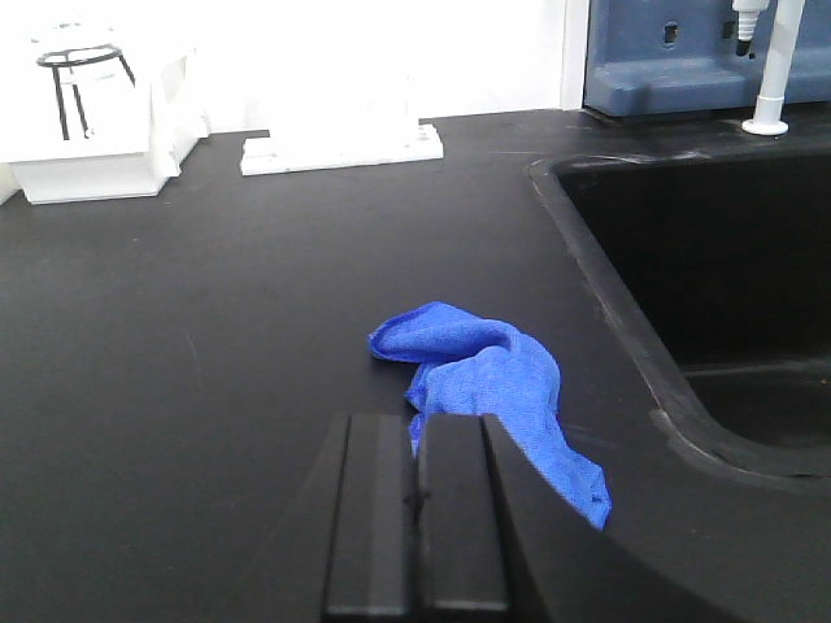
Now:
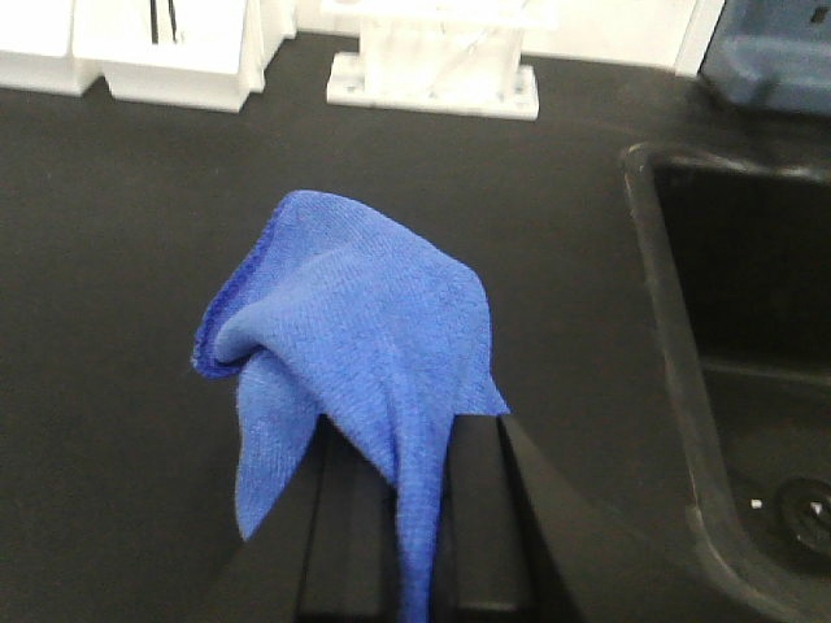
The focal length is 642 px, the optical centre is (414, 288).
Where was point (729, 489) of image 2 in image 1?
[691, 391]
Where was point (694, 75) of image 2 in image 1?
[579, 109]
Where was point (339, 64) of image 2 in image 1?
[251, 146]
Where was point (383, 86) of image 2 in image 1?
[295, 154]
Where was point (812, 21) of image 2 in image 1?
[666, 41]
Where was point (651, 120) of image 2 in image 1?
[547, 142]
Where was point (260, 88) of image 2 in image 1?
[176, 175]
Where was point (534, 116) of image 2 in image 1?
[440, 155]
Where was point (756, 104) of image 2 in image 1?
[637, 111]
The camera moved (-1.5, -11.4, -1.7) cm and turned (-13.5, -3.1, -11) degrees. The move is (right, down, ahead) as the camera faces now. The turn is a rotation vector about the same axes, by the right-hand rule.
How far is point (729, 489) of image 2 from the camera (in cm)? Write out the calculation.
Match in image 1: (691, 391)
Lens distortion: small
Corrected for the turn = (691, 391) rotated by (13.5, 3.1, 11) degrees = (717, 295)
Shift in y = 295 - 489 = -194 px
Pixels from centre = 295 - 288 = 7 px
Depth = (focal length · move down - pixels from centre · move ahead) / shift = (642 · (-11.4) - 7 · (-1.7)) / (-194) = (-7318.8 - (-11.9)) / (-194) = -7306.9 / (-194) = 37.7 cm
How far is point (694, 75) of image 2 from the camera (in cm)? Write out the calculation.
Match in image 1: (579, 109)
Lens distortion: small
Corrected for the turn = (579, 109) rotated by (13.5, 3.1, 11) degrees = (685, -29)
Shift in y = -29 - 75 = -104 px
Pixels from centre = -29 - 288 = -317 px
Depth = (focal length · move down - pixels from centre · move ahead) / shift = (642 · (-11.4) - (-317) · (-1.7)) / (-104) = (-7318.8 - 538.9) / (-104) = -7857.7 / (-104) = 75.6 cm
